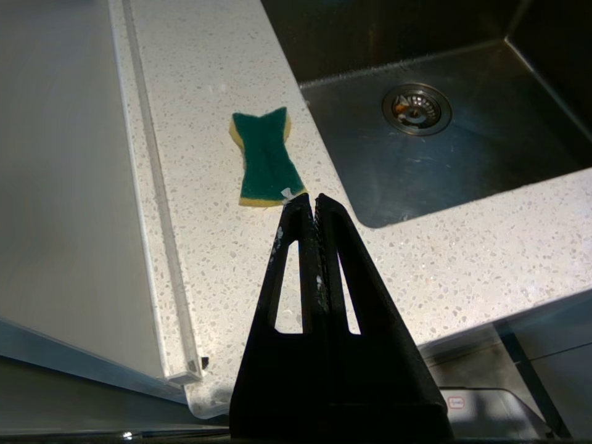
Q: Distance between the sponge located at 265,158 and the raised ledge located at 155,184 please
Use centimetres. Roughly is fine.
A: 10 centimetres
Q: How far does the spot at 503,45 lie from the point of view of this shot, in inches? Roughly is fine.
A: 29 inches
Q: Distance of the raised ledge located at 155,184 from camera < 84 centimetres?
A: yes
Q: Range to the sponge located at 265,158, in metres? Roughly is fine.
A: 0.36 metres
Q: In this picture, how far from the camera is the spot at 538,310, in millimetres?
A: 314 millimetres
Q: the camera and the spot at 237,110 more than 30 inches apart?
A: no
